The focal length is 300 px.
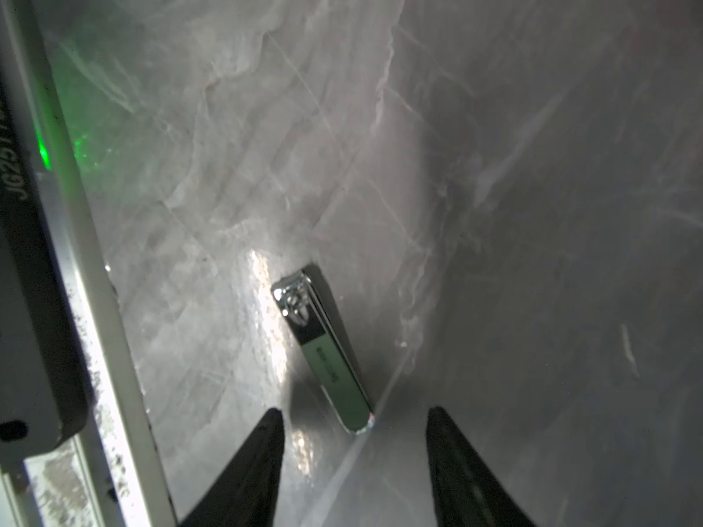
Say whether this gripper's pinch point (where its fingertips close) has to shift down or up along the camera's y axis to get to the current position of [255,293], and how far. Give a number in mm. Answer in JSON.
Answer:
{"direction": "up", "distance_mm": 40}

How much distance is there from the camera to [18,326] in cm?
9.1

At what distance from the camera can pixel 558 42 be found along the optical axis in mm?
99

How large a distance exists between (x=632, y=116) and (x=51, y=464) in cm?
23.5

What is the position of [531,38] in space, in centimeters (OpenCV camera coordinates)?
(5.9, -6.9, 9.8)

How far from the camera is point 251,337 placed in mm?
105

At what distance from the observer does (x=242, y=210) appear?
0.10 metres

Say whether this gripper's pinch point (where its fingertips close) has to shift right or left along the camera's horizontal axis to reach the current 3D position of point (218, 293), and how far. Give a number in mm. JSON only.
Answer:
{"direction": "left", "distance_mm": 44}

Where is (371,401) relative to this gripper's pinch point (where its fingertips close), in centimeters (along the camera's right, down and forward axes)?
(1.1, -0.3, 1.2)

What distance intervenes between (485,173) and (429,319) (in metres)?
0.05

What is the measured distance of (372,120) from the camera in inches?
3.91

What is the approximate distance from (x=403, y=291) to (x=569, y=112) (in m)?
0.08

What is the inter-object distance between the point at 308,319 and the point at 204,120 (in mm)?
73

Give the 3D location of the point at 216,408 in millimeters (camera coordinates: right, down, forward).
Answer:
(-50, 49, 107)

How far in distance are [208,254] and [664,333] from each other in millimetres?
161

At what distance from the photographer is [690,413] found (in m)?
0.11

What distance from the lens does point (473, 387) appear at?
0.354ft

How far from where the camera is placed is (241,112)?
0.10m

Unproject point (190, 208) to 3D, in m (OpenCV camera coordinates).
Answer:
(-0.056, -0.018, 0.100)

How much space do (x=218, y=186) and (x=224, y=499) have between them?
3.30 inches

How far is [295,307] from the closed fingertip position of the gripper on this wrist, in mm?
39

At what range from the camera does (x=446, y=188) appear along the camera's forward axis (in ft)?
0.33
